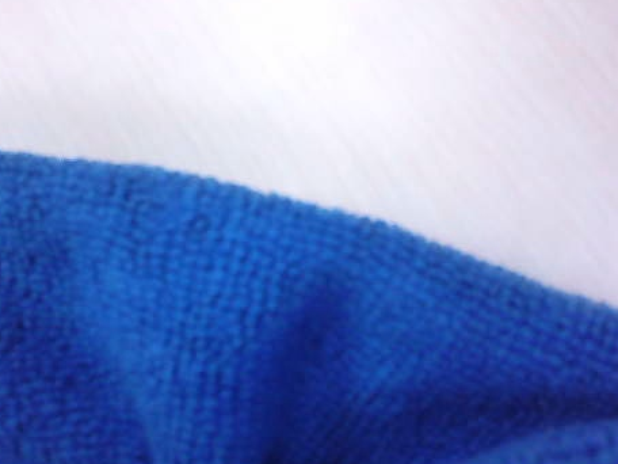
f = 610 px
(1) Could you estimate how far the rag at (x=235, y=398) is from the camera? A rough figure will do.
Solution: Looks like 8 cm.
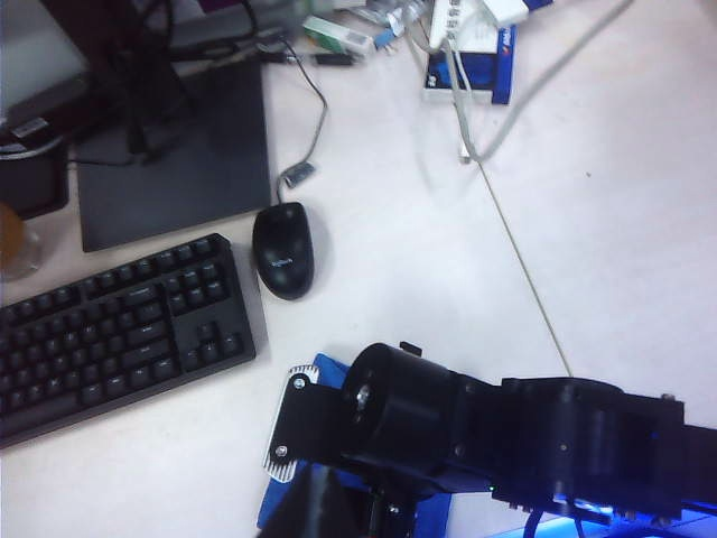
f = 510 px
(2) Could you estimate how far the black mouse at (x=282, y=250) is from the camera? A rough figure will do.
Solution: Looks like 51 cm.
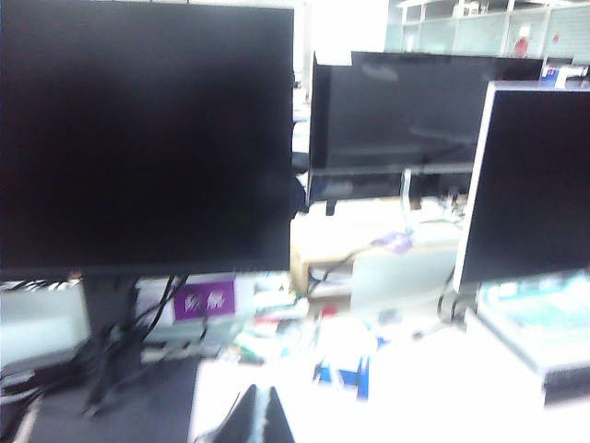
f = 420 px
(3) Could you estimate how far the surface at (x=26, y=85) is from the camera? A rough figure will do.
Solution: Looks like 43 cm.
